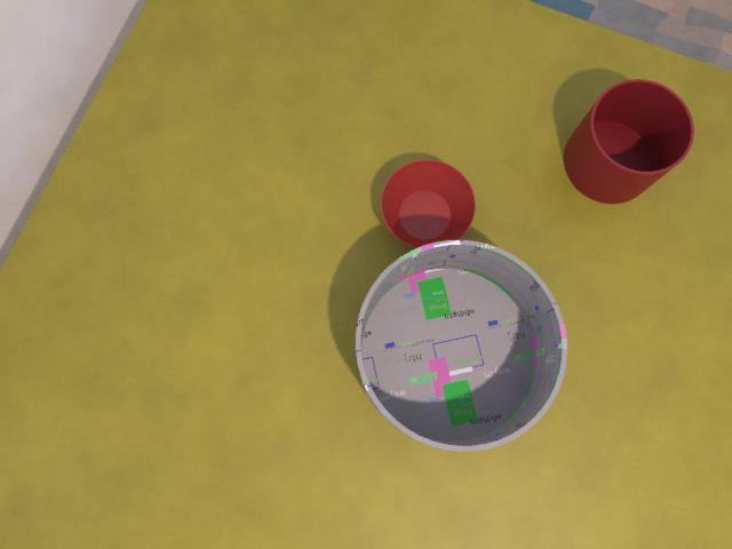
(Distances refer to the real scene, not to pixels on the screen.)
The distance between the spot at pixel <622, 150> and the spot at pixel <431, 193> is 20.4cm.
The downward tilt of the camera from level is 78 deg.
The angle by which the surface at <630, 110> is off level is 90 deg.
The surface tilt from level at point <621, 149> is 0 deg.
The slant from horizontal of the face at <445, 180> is 61 deg.
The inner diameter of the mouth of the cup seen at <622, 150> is 8.8cm.
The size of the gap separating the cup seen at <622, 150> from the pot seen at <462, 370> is 12.8cm.
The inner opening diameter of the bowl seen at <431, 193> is 8.8cm.
